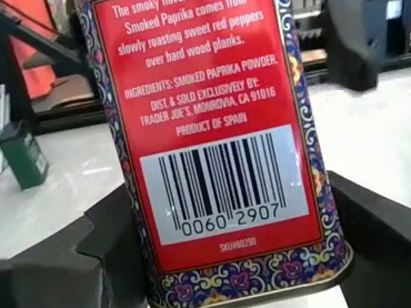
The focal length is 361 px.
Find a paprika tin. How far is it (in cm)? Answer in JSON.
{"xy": [207, 121], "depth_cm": 7.3}
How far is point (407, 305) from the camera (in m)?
0.065
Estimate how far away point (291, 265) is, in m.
0.075
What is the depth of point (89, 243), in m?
0.062
